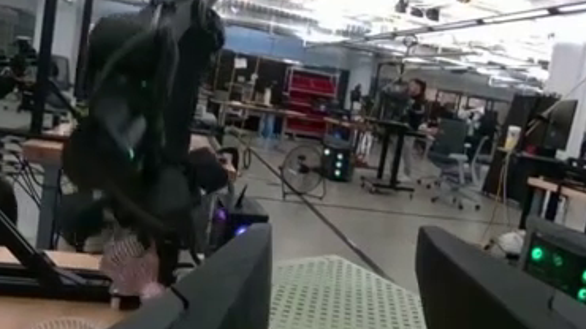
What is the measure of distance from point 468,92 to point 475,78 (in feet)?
0.59

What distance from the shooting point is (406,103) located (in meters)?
5.76

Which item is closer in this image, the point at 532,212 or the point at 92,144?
the point at 92,144

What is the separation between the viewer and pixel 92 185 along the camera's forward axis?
1.665 feet

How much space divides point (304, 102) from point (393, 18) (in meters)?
1.39

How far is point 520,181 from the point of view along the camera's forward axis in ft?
12.79

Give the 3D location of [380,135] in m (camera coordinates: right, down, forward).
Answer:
(0.998, -0.334, 5.819)

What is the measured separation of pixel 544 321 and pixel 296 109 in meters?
5.71

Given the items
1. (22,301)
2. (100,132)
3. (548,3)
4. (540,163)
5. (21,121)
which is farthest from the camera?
(548,3)

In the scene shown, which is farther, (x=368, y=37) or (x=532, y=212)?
(x=368, y=37)

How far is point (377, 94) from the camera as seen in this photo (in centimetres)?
582.9

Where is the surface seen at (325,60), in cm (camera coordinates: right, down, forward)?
(37.5, -119.7, 591.3)

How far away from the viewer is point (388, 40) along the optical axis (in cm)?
583.5

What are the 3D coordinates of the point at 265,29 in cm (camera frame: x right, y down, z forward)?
(-31.1, -152.7, 578.7)

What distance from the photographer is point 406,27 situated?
578.4 centimetres

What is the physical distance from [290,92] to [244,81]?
0.52m

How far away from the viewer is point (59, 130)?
2.13 m

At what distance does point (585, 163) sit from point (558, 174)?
197 mm

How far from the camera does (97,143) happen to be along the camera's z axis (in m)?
0.48

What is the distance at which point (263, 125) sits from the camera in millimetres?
5727

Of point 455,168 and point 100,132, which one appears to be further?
point 455,168

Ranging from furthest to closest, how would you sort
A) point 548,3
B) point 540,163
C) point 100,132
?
point 548,3 → point 540,163 → point 100,132

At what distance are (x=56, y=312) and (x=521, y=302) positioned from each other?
713 mm
